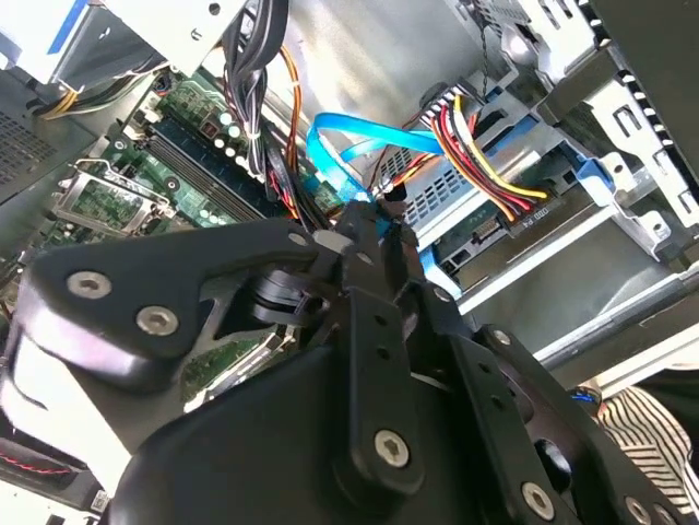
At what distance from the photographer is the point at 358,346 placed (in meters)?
0.08

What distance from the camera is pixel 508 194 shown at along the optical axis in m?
0.18

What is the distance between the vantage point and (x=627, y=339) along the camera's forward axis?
19.7 centimetres

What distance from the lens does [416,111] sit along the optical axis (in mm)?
314

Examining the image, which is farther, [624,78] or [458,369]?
[624,78]

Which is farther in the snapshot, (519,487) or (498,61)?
(498,61)

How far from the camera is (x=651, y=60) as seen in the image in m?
0.13

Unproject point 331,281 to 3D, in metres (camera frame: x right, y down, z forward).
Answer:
(-0.004, 0.006, 0.114)

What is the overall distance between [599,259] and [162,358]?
24.5cm

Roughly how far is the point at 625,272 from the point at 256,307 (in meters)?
0.20

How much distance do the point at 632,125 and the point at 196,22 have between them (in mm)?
151

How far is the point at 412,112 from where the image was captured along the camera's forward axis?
31.4 cm

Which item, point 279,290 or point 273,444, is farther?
point 279,290

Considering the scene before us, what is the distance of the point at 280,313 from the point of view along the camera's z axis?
0.352ft

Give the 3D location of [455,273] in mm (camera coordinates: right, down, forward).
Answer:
(51, 6, 203)

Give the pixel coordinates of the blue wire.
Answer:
(338, 148)

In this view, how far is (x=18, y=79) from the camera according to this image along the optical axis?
0.29m

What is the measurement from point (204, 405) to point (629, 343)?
20.3 cm
